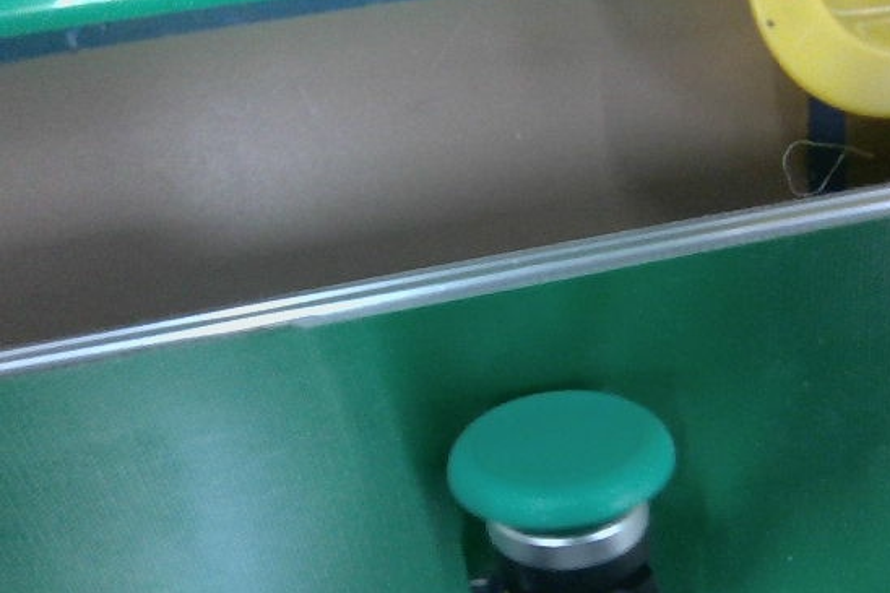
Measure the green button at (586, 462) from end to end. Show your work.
Real size ≈ 4.0 cm
Endpoints: (449, 462), (674, 462)
Size in pixels = 674 − 449 = 225 px
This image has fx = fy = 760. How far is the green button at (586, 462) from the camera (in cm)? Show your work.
Depth = focal length × real size / size in pixels = 760 × 4.0 / 225 = 13.5 cm
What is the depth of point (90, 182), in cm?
19.5
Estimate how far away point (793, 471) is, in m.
0.16
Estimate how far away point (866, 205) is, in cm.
14.2
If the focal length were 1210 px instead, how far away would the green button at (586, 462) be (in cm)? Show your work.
Depth = focal length × real size / size in pixels = 1210 × 4.0 / 225 = 21.5 cm
